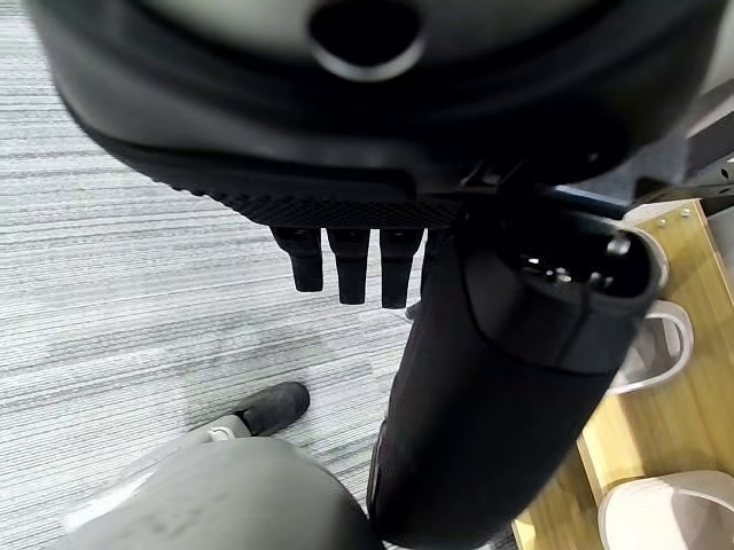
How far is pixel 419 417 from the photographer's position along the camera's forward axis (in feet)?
0.203

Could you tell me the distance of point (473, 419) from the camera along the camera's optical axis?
0.055 metres

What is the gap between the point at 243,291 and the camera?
561 mm

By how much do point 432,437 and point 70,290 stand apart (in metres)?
0.631

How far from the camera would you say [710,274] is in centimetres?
41.8

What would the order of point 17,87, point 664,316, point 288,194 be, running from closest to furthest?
point 288,194
point 664,316
point 17,87

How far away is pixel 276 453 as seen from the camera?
109mm

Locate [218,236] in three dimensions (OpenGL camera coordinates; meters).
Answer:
(-0.266, 0.081, -0.564)

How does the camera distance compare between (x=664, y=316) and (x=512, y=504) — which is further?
(x=664, y=316)

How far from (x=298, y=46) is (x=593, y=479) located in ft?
1.706

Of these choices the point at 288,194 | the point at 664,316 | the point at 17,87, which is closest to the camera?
the point at 288,194

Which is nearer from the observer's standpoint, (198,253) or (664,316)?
(664,316)

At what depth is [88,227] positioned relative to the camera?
51.4 centimetres

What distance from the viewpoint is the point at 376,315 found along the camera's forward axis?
2.072 ft

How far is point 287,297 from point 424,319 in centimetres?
54.7

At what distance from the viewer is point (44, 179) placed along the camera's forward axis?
503 mm

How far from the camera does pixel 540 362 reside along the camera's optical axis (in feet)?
0.158

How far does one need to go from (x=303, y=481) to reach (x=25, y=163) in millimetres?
678

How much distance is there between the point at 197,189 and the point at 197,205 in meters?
0.576

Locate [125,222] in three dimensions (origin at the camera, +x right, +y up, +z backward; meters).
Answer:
(-0.389, 0.096, -0.529)

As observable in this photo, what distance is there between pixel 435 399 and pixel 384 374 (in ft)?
1.913

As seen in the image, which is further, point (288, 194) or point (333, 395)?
point (333, 395)

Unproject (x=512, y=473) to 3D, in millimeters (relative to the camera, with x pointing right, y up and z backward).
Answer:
(22, -32, -59)
